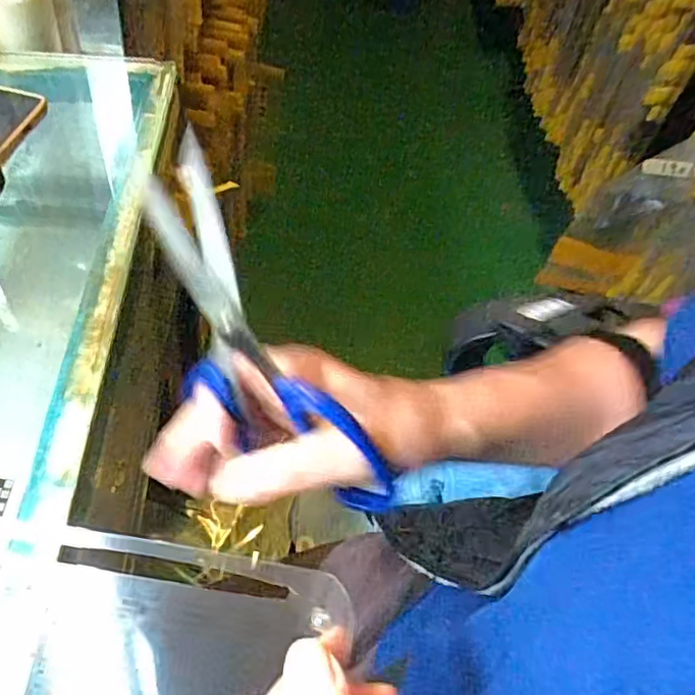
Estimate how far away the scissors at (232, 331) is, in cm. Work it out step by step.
Opposite edges: (153, 174), (348, 506)
Actual size parallel to the image plane ≈ 16.1 cm
Size in pixels = √((348 − 153)² + (506 − 174)²) = 385 px
Focal length ≈ 610 px
Depth = focal length × actual size / size in pixels = 610 × 16.1 / 385 = 25.5 cm
